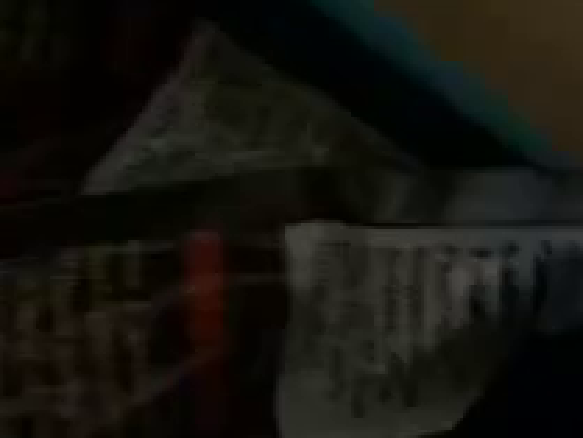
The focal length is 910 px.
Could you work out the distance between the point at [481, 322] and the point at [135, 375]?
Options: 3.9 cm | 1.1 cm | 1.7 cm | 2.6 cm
3.9 cm
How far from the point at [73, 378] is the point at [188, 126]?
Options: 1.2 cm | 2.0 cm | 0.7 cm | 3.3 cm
3.3 cm
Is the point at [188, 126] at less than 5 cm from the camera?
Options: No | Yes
No
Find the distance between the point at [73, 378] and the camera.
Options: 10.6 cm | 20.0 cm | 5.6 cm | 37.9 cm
10.6 cm
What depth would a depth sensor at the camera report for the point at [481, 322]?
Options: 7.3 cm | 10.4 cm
10.4 cm
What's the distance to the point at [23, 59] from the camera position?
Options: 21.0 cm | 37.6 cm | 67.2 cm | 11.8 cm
11.8 cm
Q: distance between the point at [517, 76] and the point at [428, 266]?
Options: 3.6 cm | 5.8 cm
3.6 cm
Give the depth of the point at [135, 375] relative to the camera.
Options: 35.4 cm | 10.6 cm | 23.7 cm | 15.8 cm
10.6 cm
